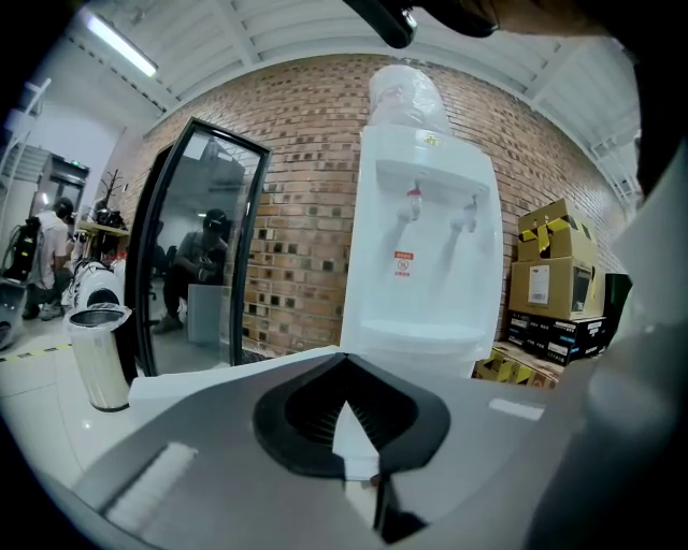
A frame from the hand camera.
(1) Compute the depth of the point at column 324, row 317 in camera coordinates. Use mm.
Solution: 674 mm from the camera.
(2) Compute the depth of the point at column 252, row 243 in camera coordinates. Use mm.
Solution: 716 mm from the camera.
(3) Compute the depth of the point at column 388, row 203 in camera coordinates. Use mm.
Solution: 277 mm from the camera.
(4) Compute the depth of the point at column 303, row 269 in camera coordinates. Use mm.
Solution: 688 mm from the camera.
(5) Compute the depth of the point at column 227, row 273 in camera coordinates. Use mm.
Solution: 531 mm from the camera.
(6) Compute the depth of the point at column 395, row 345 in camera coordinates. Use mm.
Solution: 226 mm from the camera.
